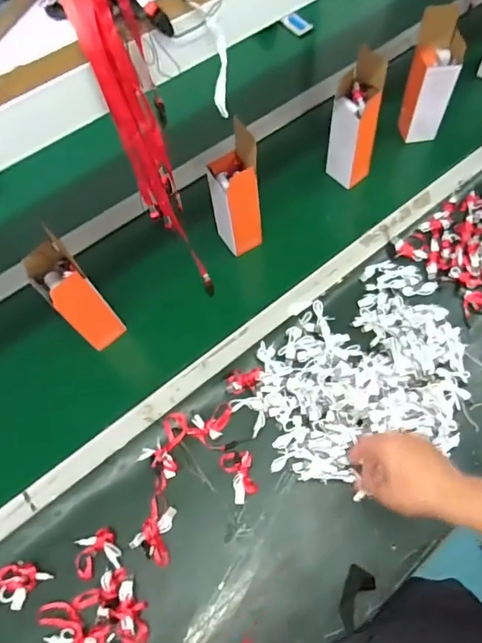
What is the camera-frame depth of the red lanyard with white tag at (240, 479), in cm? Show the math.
Edges: (224, 452), (244, 503)
Real size across the view ≈ 8.0 cm
Size in the image = √((244 - 224)² + (503 - 452)²) = 55 px
Focal length ≈ 490 px
Distance = focal length × real size / size in the image = 490 × 8.0 / 55 = 71.3 cm
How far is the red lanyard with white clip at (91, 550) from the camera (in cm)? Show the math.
Edges: (75, 568), (120, 549)
Real size across the view ≈ 6.6 cm
Size in the image = √((120 - 75)² + (568 - 549)²) = 49 px
Distance = focal length × real size / size in the image = 490 × 6.6 / 49 = 66.0 cm
